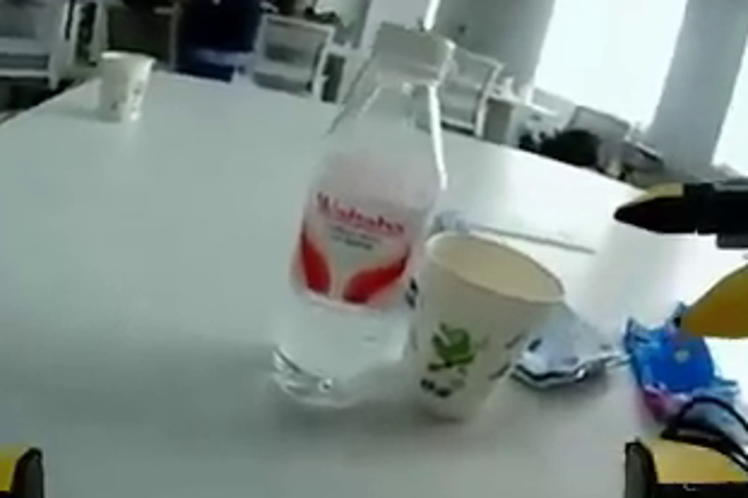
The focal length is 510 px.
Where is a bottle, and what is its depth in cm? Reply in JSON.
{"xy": [378, 179], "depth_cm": 19.4}
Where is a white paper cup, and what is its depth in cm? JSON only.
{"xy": [487, 294], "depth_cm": 21.6}
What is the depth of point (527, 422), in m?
0.259
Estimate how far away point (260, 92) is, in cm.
99.6
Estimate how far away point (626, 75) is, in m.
3.076
